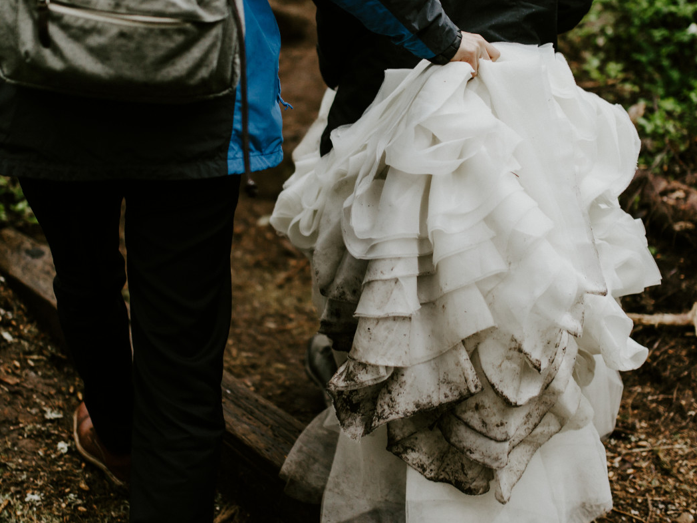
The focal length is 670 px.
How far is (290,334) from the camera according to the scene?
326 centimetres

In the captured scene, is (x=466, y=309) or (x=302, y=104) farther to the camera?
(x=302, y=104)

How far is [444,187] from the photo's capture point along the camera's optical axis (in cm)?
156

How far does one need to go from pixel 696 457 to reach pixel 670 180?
122 centimetres

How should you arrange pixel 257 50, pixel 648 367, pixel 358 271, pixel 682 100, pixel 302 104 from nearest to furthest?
pixel 257 50 < pixel 358 271 < pixel 648 367 < pixel 682 100 < pixel 302 104

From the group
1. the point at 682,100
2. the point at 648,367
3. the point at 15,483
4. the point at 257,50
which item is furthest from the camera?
the point at 682,100

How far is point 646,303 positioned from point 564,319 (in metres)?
1.37

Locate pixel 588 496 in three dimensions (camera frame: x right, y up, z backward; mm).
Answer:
(641, -622, -1814)

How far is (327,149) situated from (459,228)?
0.66 m

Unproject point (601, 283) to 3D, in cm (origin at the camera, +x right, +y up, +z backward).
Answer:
(62, -5, -164)

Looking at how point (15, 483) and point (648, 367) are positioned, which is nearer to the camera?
point (15, 483)

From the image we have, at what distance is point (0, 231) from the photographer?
9.38 ft

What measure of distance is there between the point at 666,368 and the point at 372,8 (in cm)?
188

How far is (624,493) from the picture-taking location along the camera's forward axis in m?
2.19

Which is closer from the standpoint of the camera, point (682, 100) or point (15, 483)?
point (15, 483)

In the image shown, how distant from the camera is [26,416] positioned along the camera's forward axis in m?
2.33

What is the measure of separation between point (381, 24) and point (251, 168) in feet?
1.37

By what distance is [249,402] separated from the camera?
7.55ft

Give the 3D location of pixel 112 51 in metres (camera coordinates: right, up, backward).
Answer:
(-0.41, 0.37, -1.16)

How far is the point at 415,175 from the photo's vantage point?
1609 mm

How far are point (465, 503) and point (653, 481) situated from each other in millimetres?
878

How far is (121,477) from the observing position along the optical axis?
2.12m

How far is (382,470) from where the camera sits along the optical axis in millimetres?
1845
